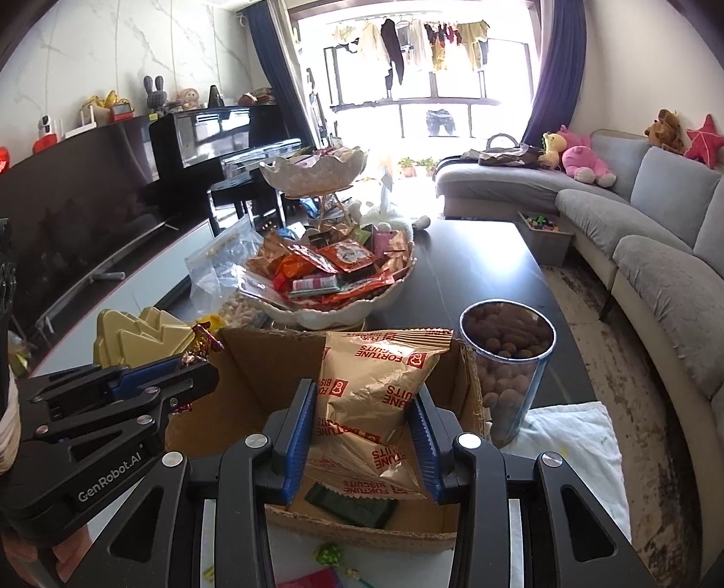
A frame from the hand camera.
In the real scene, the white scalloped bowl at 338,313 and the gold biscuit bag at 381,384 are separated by 25.5 centimeters, point to point.
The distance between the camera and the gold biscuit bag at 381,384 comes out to 9.7 centimeters.
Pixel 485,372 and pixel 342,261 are 29.0 centimeters apart.
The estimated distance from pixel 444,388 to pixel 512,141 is 346.2 centimeters.
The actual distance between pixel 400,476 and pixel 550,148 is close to 248.2 centimeters.
